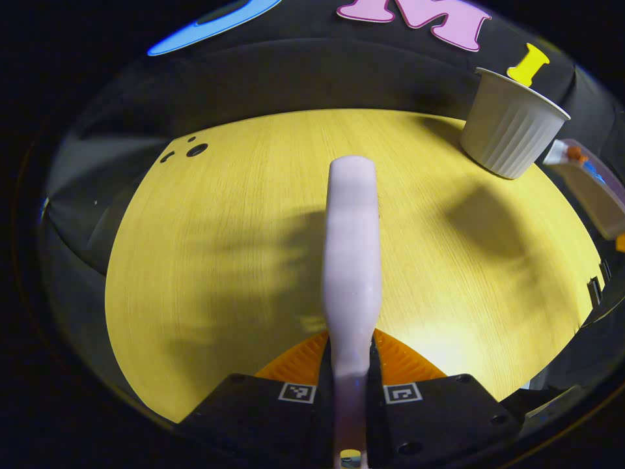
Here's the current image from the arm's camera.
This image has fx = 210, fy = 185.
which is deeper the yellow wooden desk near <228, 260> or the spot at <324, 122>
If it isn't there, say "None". Measured from the camera, the farther of the yellow wooden desk near <228, 260> and the spot at <324, 122> is the spot at <324, 122>.
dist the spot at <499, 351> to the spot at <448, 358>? The spot at <499, 351> and the spot at <448, 358> sit about 80 mm from each other.
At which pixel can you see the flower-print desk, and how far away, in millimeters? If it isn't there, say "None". None
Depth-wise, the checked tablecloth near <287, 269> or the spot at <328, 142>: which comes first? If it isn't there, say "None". None
